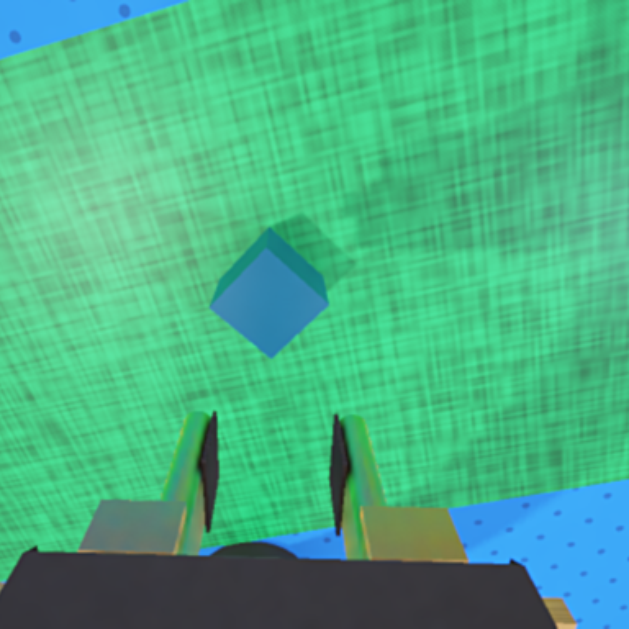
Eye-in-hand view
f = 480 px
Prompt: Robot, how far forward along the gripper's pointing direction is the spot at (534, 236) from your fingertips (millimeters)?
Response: 152 millimeters

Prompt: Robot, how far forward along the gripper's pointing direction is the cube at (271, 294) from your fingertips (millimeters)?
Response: 110 millimeters

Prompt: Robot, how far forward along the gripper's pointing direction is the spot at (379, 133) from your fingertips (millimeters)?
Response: 152 millimeters

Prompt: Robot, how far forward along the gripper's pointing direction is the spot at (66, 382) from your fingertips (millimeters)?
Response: 154 millimeters

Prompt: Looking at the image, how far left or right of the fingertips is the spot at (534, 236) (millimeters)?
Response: 143 millimeters right

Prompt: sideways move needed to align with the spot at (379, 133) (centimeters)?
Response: 5.2 centimeters right

